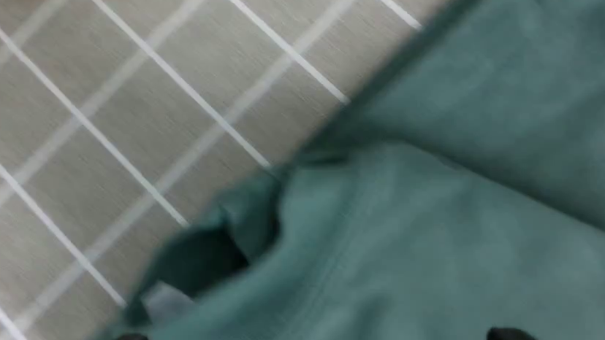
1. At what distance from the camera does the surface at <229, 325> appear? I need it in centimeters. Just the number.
20.8
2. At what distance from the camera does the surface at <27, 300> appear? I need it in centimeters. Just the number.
26.6
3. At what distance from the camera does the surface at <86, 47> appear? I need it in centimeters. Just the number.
28.5
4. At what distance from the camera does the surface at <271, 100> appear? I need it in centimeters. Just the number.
26.4
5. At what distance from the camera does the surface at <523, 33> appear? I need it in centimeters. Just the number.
23.7
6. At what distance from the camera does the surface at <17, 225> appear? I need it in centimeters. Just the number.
27.3
